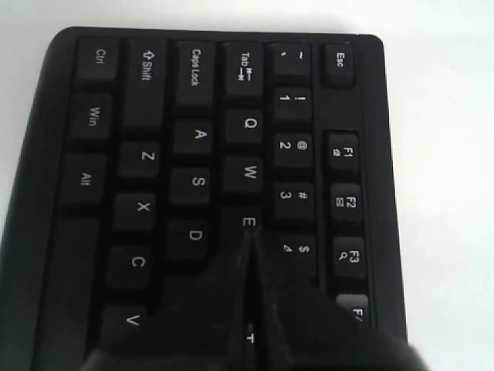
- Can you see if the keyboard located at (x=147, y=166) is left of the fingertips?
- yep
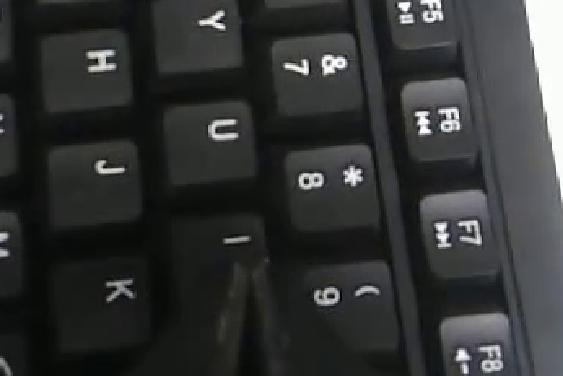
- Can you see if the keyboard located at (x=93, y=59) is left of the fingertips?
- yep
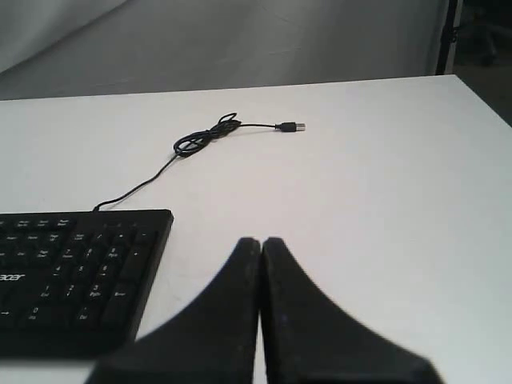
- Can you see if the USB plug located at (x=290, y=127) is left of the fingertips?
- nope
